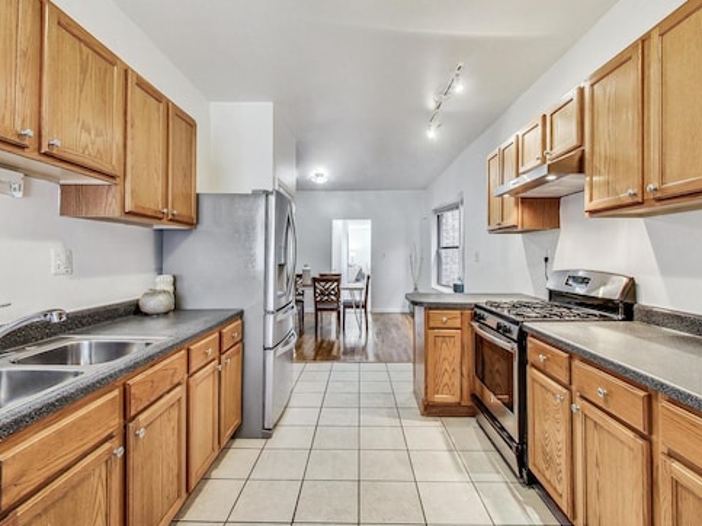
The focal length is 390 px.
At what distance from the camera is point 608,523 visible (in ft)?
4.57

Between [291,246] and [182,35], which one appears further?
[291,246]

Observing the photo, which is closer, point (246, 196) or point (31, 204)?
point (31, 204)

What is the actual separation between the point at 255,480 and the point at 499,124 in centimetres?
354

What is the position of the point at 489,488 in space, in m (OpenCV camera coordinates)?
(0.72, 1.18, 2.09)

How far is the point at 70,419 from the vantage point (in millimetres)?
1084

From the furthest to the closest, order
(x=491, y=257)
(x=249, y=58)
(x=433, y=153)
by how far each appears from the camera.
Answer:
1. (x=433, y=153)
2. (x=491, y=257)
3. (x=249, y=58)

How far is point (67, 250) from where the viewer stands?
1832 mm

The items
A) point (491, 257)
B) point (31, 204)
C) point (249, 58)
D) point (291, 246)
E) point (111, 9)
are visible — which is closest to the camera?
point (31, 204)

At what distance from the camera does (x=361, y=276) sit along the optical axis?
8.21 m

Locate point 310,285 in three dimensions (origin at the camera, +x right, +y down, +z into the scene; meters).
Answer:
(-0.71, 0.38, 6.84)

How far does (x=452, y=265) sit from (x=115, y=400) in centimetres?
575

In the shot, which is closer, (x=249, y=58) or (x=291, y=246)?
(x=249, y=58)

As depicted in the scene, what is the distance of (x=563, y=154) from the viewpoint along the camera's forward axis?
2158 mm

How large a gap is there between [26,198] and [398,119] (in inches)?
119

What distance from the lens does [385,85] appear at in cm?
298

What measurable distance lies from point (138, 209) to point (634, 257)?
8.20 ft

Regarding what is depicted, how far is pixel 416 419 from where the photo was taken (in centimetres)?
296

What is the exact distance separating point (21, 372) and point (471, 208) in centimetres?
444

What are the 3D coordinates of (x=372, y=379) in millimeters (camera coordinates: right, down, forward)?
(211, 1131, 3849)

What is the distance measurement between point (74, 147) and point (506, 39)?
2.36 meters

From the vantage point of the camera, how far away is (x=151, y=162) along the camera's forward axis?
81.1 inches

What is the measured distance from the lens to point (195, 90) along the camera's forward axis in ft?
9.93
